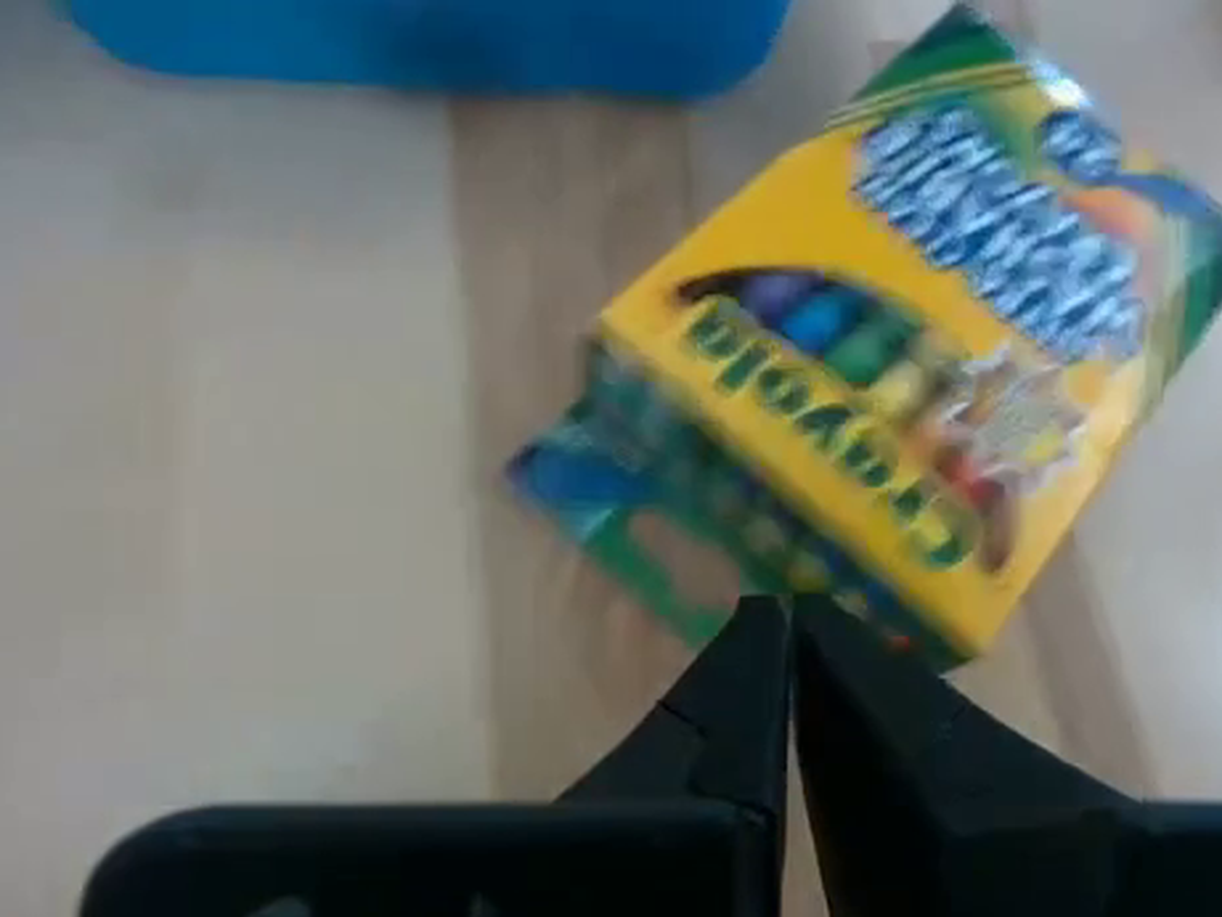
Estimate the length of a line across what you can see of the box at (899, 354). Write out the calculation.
Physical size: about 11.1 cm
Opposite edges: (672, 622), (1100, 119)
Apparent size = sqrt((1100 - 672)^2 + (622 - 119)^2) = 660 px
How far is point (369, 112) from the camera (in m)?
0.16
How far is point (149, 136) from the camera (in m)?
0.15
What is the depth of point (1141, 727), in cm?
15.2
